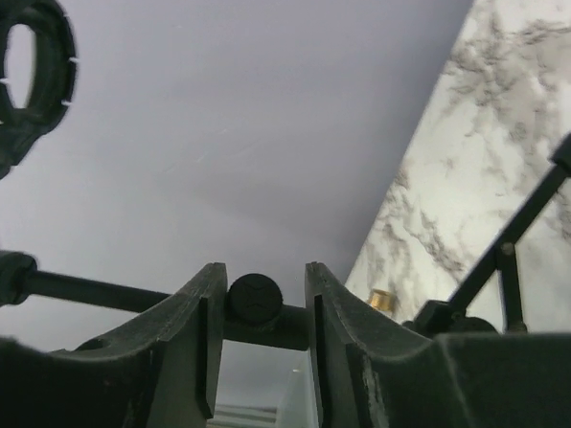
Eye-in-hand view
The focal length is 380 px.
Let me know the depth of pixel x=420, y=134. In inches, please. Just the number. 14.5
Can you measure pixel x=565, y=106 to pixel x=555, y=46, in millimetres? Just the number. 43
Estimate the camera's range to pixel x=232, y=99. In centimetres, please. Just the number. 40.4
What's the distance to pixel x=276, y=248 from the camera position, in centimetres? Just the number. 50.8
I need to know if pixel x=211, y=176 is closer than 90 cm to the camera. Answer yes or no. yes
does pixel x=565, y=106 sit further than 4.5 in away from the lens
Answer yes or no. yes
